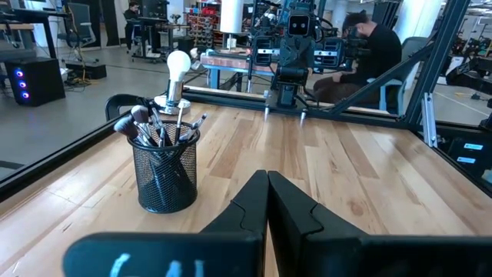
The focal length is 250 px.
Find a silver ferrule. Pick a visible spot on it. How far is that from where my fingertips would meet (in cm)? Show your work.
Where the fingertips would meet: at (270, 184), depth ~ 11.0 cm
Silver ferrule: at (174, 91), depth ~ 65.1 cm
Ahead = object depth - fingertip depth = 65.1 - 11.0 = 54.1 cm
Right of the fingertips ~ -20.1 cm
Down from the fingertips ~ -15.0 cm
Straight-line distance = sqrt(ahead**2 + right**2 + down**2) = sqrt(54.1**2 + (-20.1)**2 + (-15.0)**2) = 59.6 cm
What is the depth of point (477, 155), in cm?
70.2
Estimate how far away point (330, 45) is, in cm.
52.7
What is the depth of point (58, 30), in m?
3.786
